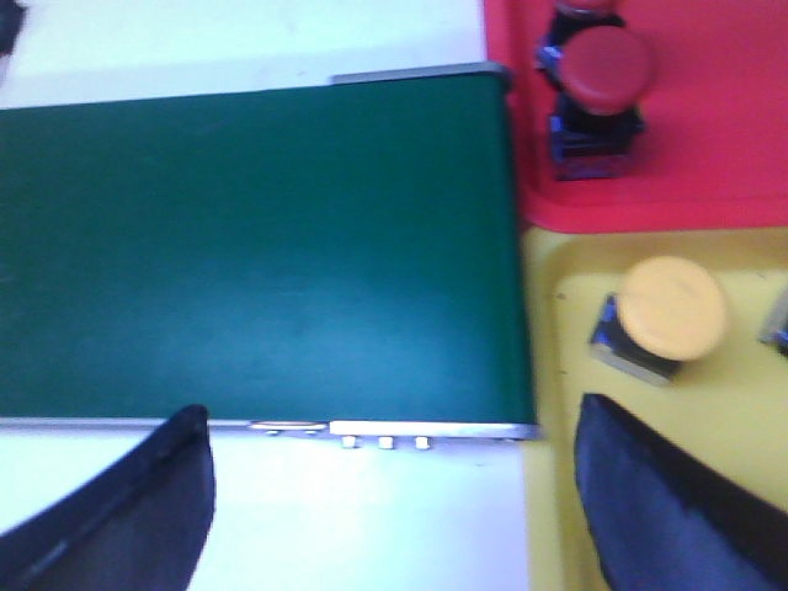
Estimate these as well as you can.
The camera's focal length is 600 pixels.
[request] 1.7 cm of clearance, enough for the red button at column 606, row 67? Yes or no?
[reply] no
[request] The red button at column 606, row 67 to the yellow tray at column 723, row 409, how far in centimeters?
[reply] It comes to 16.0 cm.
[request] What is the depth value of the yellow button at column 671, row 302 in centimeters?
[reply] I'd estimate 21.9 cm.
[request] The red tray at column 709, row 156 or the red button at column 606, row 67: which one is farther away from the camera?
[reply] Farther: the red tray
